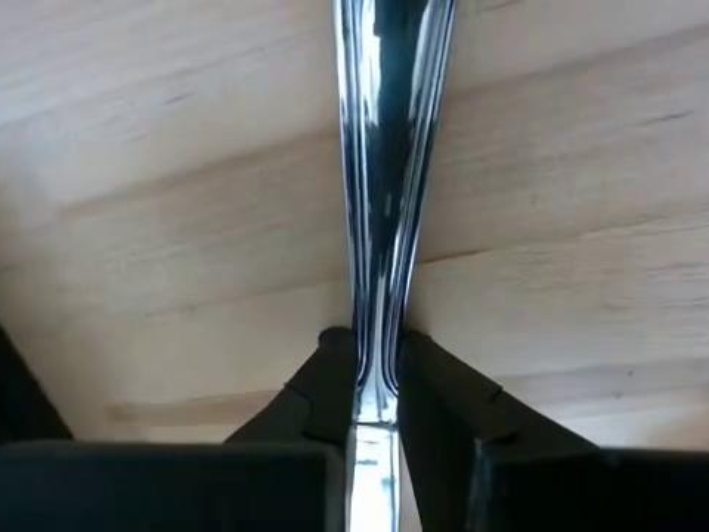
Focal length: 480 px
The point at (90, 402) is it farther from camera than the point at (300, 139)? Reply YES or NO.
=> YES.
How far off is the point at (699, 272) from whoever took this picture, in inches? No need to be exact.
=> Its depth is about 4 inches.
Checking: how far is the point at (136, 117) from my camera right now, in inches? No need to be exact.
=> The point at (136, 117) sits about 3 inches away.
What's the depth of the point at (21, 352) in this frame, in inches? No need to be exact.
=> The point at (21, 352) sits about 4 inches away.
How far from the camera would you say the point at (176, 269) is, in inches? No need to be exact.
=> 4 inches or so.
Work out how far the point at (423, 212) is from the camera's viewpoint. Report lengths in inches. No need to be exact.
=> About 3 inches.
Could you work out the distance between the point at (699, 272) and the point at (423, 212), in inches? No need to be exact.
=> 2 inches or so.
